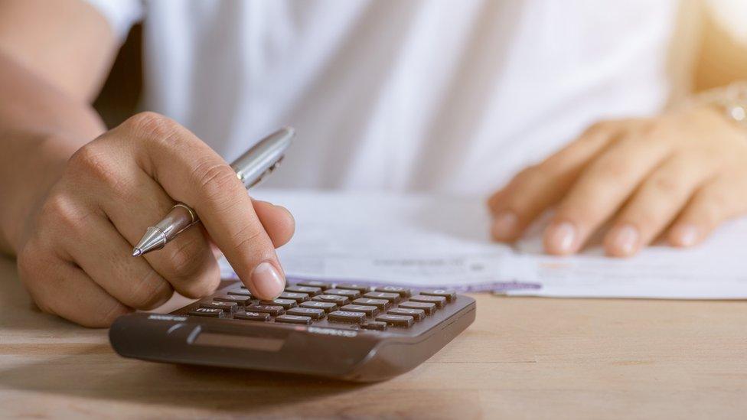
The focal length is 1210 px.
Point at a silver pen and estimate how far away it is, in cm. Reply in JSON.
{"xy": [244, 173], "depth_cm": 58.0}
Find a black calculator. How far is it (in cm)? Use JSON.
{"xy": [301, 329], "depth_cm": 45.4}
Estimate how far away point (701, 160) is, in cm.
77.9
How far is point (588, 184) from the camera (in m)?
0.734
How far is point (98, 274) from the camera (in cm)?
52.8
